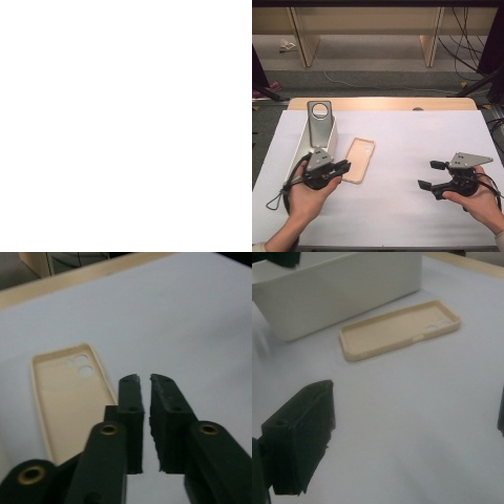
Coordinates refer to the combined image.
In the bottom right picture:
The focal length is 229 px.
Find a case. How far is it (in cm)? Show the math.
Location: (400, 329)
Opposite edges: (341, 346), (452, 312)
Size in the image = sqrt((452 - 341)^2 + (346 - 312)^2) = 116 px
Real size: about 17.1 cm
Depth = focal length * real size / size in the image = 229 * 17.1 / 116 = 33.8 cm
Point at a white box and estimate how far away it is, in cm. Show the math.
Location: (332, 289)
Opposite edges: (256, 304), (422, 270)
Size in the image = sqrt((422 - 256)^2 + (304 - 270)^2) = 169 px
Real size: about 26.2 cm
Depth = focal length * real size / size in the image = 229 * 26.2 / 169 = 35.5 cm
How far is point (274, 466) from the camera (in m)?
0.067
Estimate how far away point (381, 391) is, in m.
0.255
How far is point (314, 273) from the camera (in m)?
0.305
